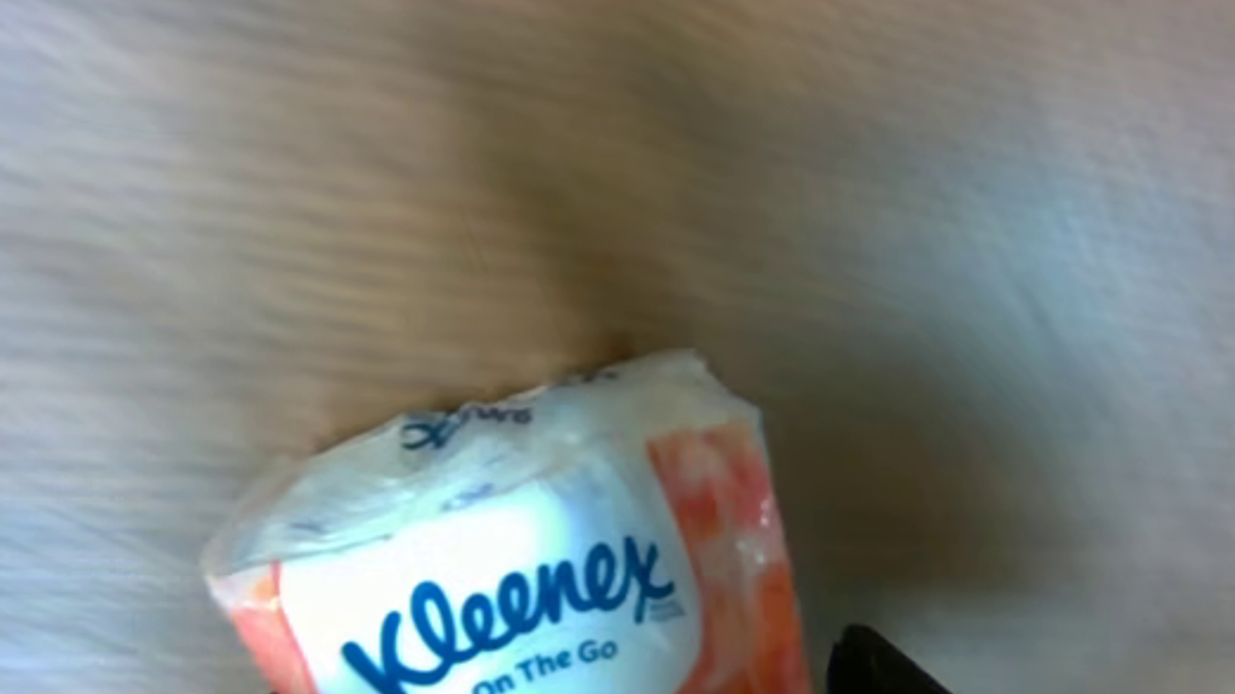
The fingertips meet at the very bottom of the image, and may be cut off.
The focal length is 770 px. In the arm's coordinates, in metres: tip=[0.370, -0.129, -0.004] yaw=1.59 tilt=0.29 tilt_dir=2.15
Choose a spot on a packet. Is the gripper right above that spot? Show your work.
Packet: pixel (503, 593)
Where the gripper would land: (588, 626)
Offset right in the image ≈ -0.014 m
Offset up in the image ≈ 0.026 m
Image right, in the arm's axes = (cos(yaw), sin(yaw)) = (cos(1.59), sin(1.59)) = (-0.019, 1.000)
Image up, in the arm's axes = (-sin(yaw), cos(yaw)) = (-1.000, -0.019)
Move = offset right · image right + offset up · image up = -0.014 · (-0.019, 1.000) + 0.026 · (-1.000, -0.019) = (-0.026, -0.014) m
Goal = tip + move = (0.370, -0.129) + (-0.026, -0.014) = (0.344, -0.143) m
Length of the move = √((-0.026)² + (-0.014)²) = 0.030 m
Lined up (within 0.02 m)? 0.030 ≥ 0.02, so no
